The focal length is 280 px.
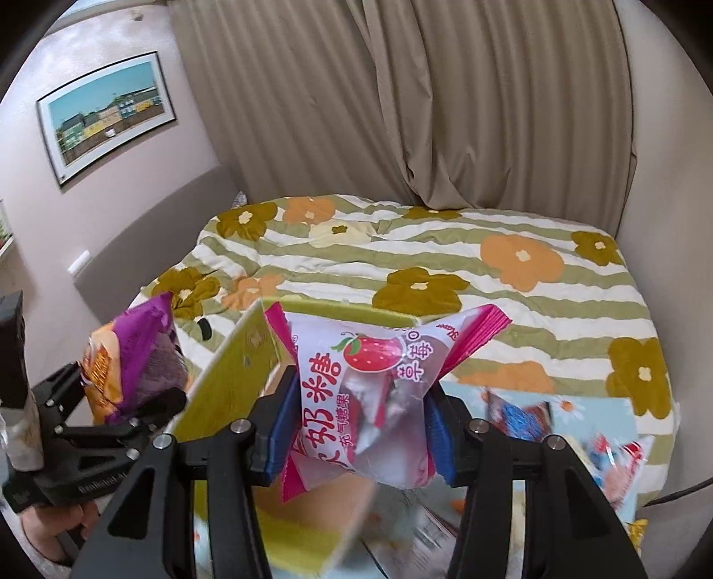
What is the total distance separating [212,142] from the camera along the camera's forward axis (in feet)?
4.098

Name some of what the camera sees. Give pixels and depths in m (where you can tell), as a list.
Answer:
- pink strawberry candy bag [374,401]: 0.090 m
- light blue flowered cloth [593,410]
- yellow-green box [223,383]: 0.349 m
- green-striped flowered quilt [446,267]: 0.835 m

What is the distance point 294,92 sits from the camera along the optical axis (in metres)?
1.004

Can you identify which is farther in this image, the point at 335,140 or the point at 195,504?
the point at 335,140

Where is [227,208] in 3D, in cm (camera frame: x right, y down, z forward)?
(-74.8, -54.8, 137.4)

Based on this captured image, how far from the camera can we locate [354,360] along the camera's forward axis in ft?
0.309

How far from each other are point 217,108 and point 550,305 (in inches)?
69.92

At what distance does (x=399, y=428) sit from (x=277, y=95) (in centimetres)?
148.4

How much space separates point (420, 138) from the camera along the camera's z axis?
2.993 feet

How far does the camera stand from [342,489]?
0.293m

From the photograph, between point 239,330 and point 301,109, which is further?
point 301,109

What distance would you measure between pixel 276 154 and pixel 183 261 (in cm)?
75.5

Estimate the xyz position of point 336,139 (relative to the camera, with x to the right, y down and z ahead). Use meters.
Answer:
(-0.106, -0.807, 1.167)

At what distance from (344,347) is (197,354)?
2.884 feet

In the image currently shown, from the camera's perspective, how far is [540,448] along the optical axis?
62mm

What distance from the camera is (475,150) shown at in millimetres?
950

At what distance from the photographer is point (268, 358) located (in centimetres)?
43.4

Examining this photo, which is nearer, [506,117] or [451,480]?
[451,480]
